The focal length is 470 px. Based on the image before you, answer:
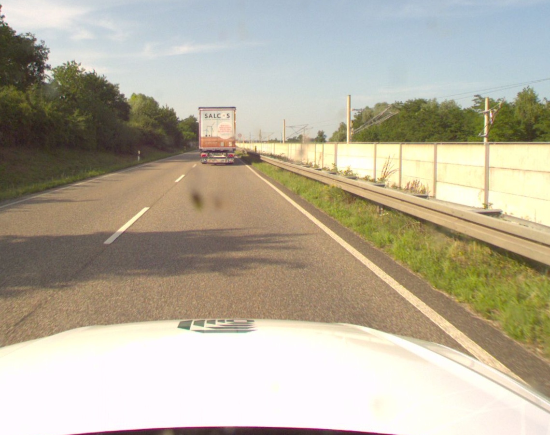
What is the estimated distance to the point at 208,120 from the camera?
31.0 metres

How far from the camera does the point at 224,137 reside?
31310 mm

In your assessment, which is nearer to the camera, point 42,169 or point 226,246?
point 226,246

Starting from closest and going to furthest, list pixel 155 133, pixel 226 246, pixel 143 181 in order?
pixel 226 246, pixel 143 181, pixel 155 133

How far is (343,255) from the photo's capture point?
679cm

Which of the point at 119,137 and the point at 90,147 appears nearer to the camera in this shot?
the point at 90,147

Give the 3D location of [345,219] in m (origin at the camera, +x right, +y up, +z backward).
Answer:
(1.24, 0.00, -9.17)

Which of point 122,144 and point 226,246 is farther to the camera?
point 122,144

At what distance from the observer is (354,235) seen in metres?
8.10

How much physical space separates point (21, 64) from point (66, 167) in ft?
98.0

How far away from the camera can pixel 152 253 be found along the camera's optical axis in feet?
22.0

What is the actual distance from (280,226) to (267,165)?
63.7 ft

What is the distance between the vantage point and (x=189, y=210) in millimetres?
10988

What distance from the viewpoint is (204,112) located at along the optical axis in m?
30.8

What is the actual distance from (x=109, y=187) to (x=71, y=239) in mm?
9195

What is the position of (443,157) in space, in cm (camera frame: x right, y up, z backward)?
(874, 331, -2646)

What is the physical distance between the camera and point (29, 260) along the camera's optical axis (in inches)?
240

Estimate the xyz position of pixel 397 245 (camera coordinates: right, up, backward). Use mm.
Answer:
(1632, -345, -7014)

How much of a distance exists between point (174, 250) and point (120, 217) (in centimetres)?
342

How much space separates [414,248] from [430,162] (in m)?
22.2

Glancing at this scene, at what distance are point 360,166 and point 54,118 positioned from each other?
77.2 ft

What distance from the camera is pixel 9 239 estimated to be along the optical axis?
742 centimetres

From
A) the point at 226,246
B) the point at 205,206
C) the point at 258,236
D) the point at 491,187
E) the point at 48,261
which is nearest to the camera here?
the point at 48,261
